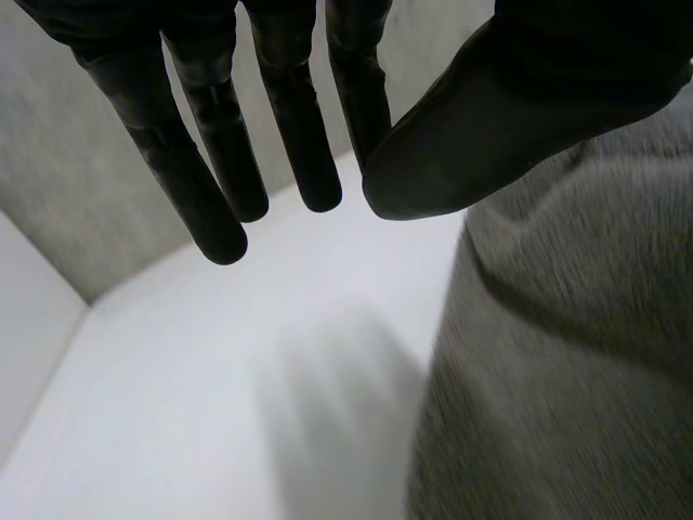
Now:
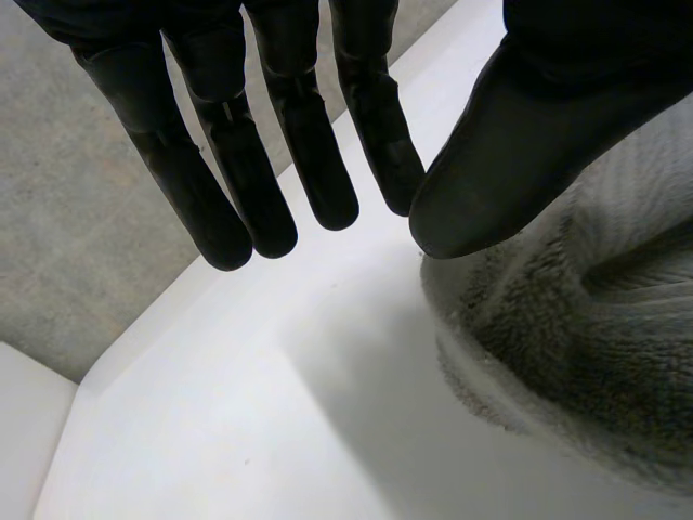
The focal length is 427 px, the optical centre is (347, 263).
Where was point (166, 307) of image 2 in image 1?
[181, 262]
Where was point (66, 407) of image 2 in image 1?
[78, 322]
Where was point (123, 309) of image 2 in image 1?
[144, 254]
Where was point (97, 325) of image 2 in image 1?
[119, 262]
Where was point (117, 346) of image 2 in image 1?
[131, 283]
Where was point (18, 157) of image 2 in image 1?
[96, 109]
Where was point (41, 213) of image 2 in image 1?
[101, 159]
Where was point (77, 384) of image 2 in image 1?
[88, 306]
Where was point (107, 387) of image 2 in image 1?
[118, 314]
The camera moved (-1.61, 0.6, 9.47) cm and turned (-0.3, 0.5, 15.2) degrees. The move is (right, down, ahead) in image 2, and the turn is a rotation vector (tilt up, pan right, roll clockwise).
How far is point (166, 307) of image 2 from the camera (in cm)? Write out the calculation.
Same point in image 1: (181, 262)
Lens distortion: small
Without the rotation = (181, 262) rotated by (0.3, -0.5, -15.2) degrees = (182, 304)
Parallax in x = 182 - 166 = 16 px
Pixels from centre = 182 - 347 = -165 px
Depth = (focal length * move right - pixels from centre * move ahead) / parallax = (427 * (-1.61) - (-165) * 9.47) / 16 = (-687.47 - (-1562.55)) / 16 = 875.08 / 16 = 54.7 cm
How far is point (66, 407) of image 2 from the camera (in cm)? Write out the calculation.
Same point in image 1: (78, 322)
Lens distortion: small
Without the rotation = (78, 322) rotated by (0.3, -0.5, -15.2) degrees = (98, 389)
Parallax in x = 98 - 66 = 32 px
Pixels from centre = 98 - 347 = -249 px
Depth = (focal length * move right - pixels from centre * move ahead) / parallax = (427 * (-1.61) - (-249) * 9.47) / 32 = (-687.47 - (-2358.03)) / 32 = 1670.56 / 32 = 52.2 cm
